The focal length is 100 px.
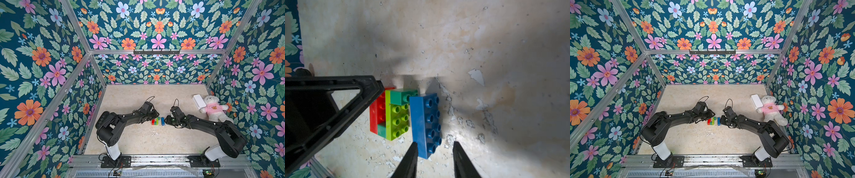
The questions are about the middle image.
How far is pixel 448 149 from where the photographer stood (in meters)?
0.131

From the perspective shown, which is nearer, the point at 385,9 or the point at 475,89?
the point at 475,89

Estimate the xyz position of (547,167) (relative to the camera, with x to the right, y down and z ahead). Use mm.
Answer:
(101, 62, 84)

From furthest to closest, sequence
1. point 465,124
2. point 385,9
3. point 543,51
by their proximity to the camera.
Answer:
point 385,9 > point 465,124 > point 543,51

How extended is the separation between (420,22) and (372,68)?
0.124 meters

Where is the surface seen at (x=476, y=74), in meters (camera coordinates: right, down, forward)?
(0.051, -0.014, 0.106)

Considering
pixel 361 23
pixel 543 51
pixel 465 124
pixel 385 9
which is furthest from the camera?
pixel 361 23

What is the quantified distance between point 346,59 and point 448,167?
295 mm

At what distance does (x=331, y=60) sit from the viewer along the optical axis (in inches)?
11.85

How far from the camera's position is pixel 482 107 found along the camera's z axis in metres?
0.106

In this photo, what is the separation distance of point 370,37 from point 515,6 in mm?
214

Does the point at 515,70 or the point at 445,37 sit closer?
the point at 515,70

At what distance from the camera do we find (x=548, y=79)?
7.9 centimetres

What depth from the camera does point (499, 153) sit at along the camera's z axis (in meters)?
0.102

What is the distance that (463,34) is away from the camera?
109 mm

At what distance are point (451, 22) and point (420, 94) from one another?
87 mm

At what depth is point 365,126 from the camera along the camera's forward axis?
0.232 metres

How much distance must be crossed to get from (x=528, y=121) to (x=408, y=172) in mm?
105

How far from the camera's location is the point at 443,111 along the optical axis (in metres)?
0.130

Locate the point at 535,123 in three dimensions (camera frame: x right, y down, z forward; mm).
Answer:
(93, 27, 85)

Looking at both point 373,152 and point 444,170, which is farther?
point 373,152

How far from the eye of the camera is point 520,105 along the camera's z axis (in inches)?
3.53

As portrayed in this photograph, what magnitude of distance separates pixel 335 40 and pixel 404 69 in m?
0.249
